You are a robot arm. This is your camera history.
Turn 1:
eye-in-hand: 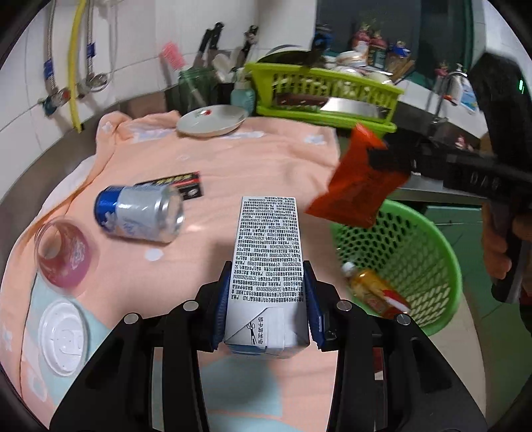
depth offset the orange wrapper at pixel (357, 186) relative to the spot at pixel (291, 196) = -12.8 cm
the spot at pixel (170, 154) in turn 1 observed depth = 37.8 cm
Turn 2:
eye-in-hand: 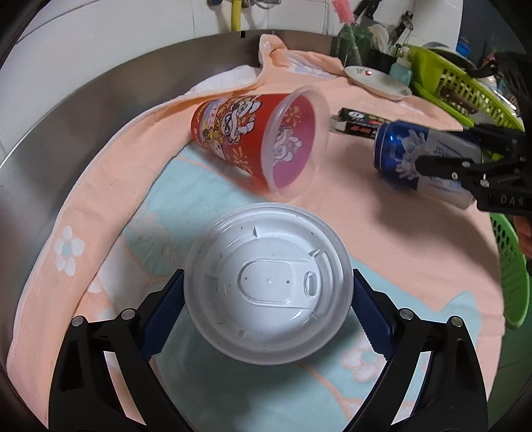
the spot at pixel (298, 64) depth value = 43.3 cm
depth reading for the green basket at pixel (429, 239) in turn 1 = 31.9 cm
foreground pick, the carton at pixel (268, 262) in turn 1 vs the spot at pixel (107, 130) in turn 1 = The carton at pixel (268, 262) in turn 1
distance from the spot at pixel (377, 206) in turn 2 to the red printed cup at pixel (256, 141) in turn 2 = 12.5 cm
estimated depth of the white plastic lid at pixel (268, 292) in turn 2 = 11.2 cm
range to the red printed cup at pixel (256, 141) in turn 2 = 12.8 cm
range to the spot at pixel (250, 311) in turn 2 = 10.6 cm
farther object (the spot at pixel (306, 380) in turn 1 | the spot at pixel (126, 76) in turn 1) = The spot at pixel (126, 76) in turn 1
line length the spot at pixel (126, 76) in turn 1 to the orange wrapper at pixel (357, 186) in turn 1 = 66.3 cm
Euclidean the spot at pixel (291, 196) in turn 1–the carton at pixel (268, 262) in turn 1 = 19.2 cm
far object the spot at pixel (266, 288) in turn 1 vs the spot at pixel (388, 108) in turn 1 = The spot at pixel (388, 108) in turn 1
